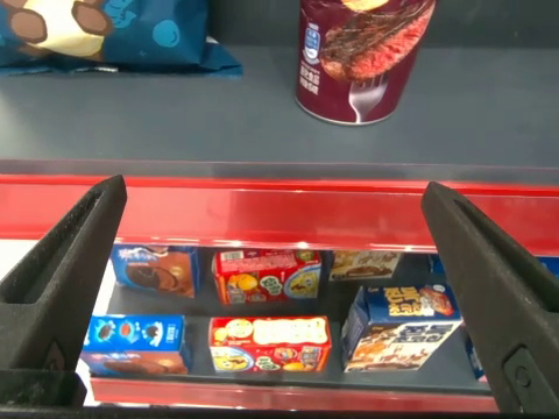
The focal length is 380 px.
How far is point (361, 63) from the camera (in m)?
0.203
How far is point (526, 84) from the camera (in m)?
0.259
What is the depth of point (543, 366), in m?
0.074
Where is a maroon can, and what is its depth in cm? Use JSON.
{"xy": [361, 34], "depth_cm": 19.1}
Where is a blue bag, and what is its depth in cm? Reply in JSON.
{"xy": [37, 35], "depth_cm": 23.7}
